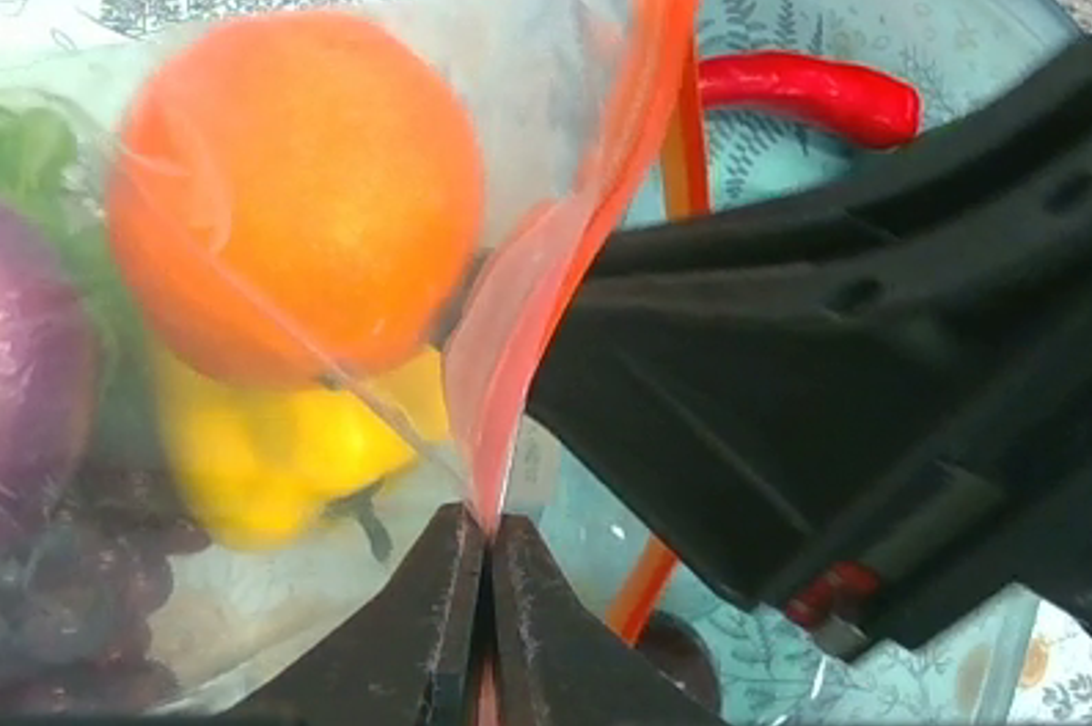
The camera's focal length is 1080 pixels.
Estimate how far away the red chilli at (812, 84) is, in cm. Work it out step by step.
Real size ≈ 2.5 cm
Edges: (803, 124), (818, 60)
Size in the image = √((818 - 803)² + (124 - 60)²) = 66 px
Depth = focal length · real size / size in the image = 1080 · 2.5 / 66 = 40.9 cm
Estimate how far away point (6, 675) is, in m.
0.30
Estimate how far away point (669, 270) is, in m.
0.20
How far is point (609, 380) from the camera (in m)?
0.20
